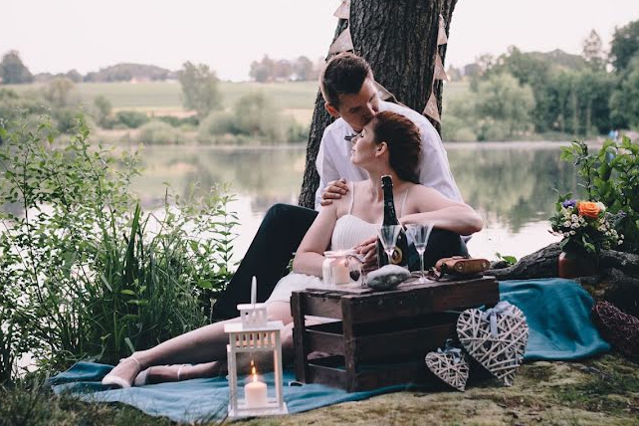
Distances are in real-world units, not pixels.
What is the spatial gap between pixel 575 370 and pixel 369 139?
4.21 ft

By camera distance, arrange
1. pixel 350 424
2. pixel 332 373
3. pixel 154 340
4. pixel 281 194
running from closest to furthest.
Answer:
pixel 350 424 → pixel 332 373 → pixel 154 340 → pixel 281 194

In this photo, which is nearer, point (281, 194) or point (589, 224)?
point (589, 224)

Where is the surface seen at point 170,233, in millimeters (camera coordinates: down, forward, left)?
(109, 4628, 804)

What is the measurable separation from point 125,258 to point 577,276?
227 centimetres

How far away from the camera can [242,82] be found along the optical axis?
13694mm

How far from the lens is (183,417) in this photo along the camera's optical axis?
282cm

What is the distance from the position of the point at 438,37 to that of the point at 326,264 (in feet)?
7.07

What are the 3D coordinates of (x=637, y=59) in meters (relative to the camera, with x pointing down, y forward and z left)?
(-4.01, 21.89, -8.30)

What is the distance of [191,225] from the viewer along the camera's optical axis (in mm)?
4868

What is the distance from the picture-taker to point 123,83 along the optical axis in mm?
11792

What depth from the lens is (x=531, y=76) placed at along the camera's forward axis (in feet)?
59.4

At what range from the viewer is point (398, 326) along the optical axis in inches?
137

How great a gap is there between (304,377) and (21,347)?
1855mm

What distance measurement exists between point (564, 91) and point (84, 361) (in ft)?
54.5

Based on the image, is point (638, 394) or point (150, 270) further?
point (150, 270)

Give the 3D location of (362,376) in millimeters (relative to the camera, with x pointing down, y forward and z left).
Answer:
(598, 3131, -159)

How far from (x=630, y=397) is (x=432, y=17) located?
2561 mm

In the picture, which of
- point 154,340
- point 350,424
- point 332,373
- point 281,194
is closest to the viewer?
point 350,424

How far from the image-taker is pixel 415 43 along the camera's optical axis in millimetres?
4848

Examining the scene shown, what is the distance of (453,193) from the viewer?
3808mm

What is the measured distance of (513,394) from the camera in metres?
3.14

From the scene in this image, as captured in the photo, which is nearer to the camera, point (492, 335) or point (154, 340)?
point (492, 335)
